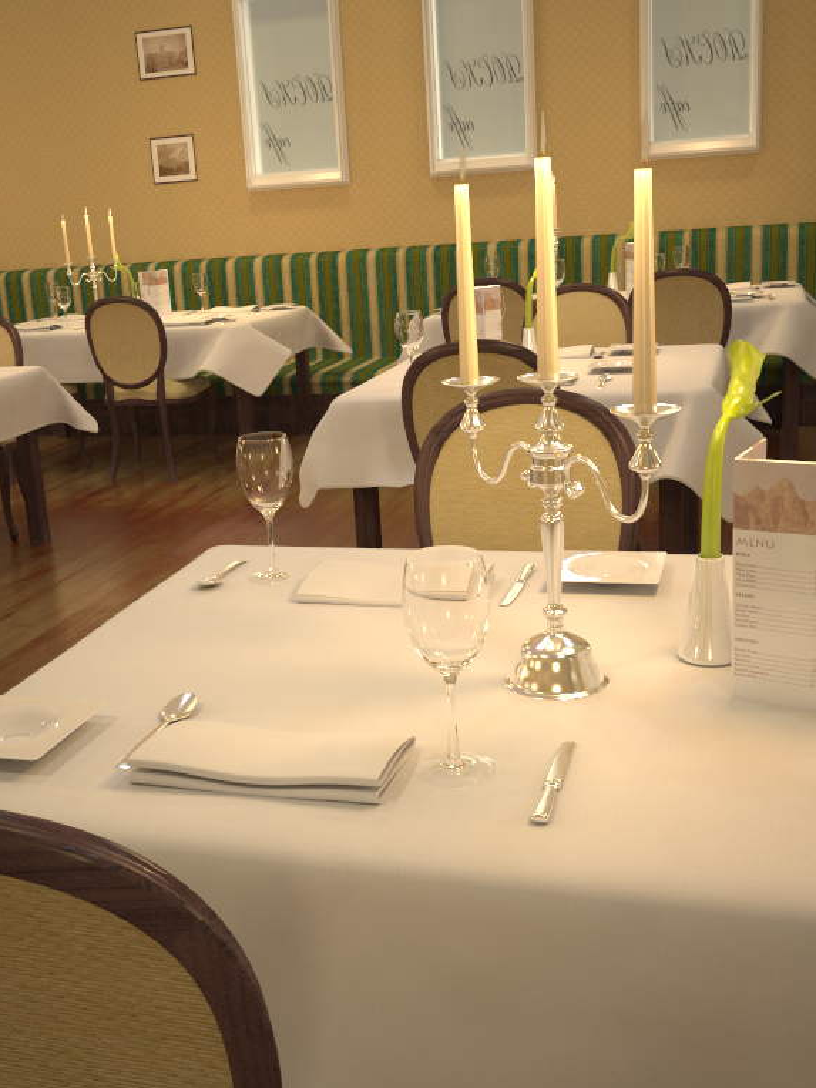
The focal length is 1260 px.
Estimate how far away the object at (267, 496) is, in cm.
197.8
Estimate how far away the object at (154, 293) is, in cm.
703.5
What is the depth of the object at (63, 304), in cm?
694.8
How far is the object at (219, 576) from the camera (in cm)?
203.9
